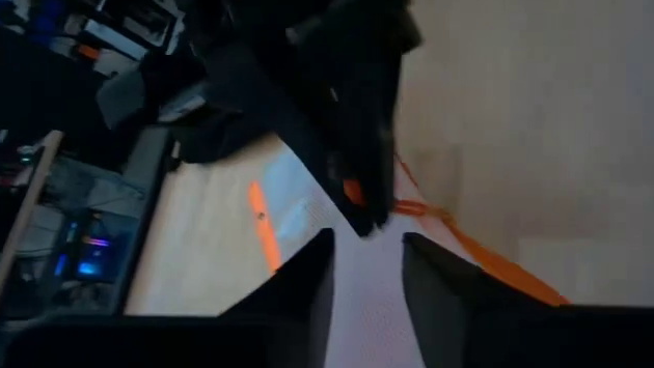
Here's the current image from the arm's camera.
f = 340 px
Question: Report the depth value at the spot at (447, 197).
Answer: The distance between the lens and the spot at (447, 197) is 276 millimeters.

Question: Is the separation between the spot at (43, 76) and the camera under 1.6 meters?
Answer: nope

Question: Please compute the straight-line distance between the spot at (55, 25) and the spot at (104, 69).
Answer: The spot at (55, 25) and the spot at (104, 69) are 485 millimeters apart.

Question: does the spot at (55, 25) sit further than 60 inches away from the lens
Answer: yep

